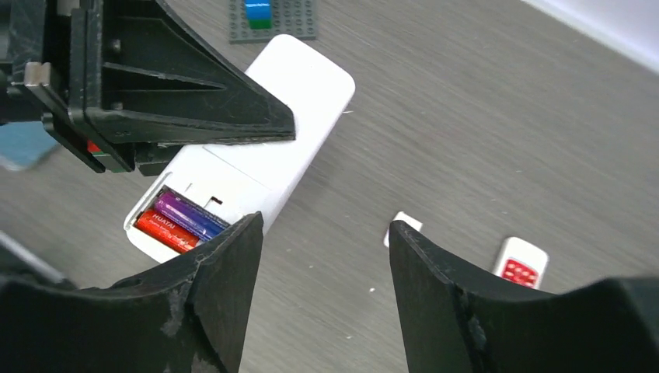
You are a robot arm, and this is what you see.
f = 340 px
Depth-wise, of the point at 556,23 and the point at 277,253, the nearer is the point at 277,253.
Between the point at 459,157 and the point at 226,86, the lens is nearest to the point at 226,86.
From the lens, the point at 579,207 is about 45.6 cm away.
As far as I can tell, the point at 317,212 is 43.7 cm from the camera.
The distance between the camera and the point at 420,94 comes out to 48.5 cm.
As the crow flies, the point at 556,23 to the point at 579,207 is 29.8 cm.
